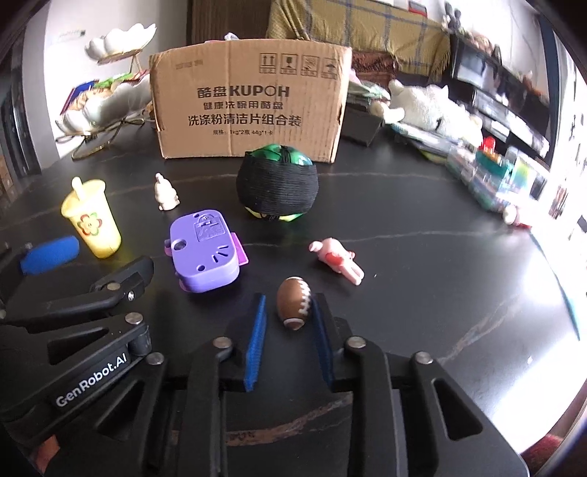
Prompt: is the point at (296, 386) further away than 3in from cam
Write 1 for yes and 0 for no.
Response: 1

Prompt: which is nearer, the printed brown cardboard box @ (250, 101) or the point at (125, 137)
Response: the printed brown cardboard box @ (250, 101)

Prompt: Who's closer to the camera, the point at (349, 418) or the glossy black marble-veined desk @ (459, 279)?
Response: the point at (349, 418)

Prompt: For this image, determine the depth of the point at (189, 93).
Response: 7.9in

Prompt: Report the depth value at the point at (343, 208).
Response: 8.1in

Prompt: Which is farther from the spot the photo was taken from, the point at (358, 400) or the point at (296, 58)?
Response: the point at (296, 58)

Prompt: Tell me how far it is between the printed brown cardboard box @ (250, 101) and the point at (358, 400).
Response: 10.4in

